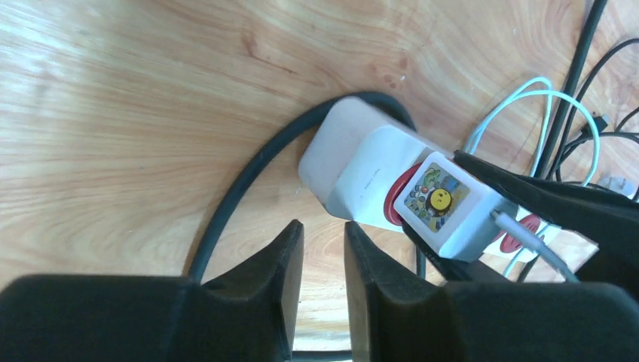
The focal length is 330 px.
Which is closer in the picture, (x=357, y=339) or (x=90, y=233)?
(x=357, y=339)

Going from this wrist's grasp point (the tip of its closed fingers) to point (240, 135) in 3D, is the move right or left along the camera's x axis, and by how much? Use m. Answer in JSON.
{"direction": "left", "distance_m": 0.034}

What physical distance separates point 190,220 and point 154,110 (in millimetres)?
50

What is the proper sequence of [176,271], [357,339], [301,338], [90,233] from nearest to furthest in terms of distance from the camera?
[357,339] < [90,233] < [176,271] < [301,338]

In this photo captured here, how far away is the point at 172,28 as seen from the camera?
0.105 meters

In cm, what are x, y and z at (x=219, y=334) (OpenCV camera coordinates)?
(-1.5, 2.2, 4.7)

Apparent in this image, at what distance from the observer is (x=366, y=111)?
0.433ft

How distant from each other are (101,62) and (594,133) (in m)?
0.371

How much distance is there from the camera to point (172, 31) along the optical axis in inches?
4.14

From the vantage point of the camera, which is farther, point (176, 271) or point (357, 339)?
point (176, 271)

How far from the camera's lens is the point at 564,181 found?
346 millimetres

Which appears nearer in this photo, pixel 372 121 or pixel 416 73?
pixel 372 121

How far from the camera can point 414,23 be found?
15.2 cm

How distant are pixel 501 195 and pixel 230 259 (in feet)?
0.410

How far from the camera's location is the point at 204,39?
0.364 ft

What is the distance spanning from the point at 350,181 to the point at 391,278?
0.186ft

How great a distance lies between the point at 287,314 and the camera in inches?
3.89

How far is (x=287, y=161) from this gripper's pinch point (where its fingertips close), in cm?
3.4

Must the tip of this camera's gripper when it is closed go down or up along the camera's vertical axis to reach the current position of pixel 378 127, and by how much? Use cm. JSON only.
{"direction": "up", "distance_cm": 4.0}

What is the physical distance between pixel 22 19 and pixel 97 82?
21mm

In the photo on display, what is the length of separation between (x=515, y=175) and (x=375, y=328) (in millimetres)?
100

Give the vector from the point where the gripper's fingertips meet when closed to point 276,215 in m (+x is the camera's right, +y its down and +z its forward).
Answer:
(-0.024, -0.003, 0.015)

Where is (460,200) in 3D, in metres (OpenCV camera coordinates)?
(0.051, 0.006, 0.122)

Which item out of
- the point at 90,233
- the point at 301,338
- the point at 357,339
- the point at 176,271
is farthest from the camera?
the point at 301,338

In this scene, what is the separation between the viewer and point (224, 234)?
0.503ft

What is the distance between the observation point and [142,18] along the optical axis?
3.92 inches

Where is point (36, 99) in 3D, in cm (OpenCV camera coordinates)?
(-8.6, -2.5, 9.5)
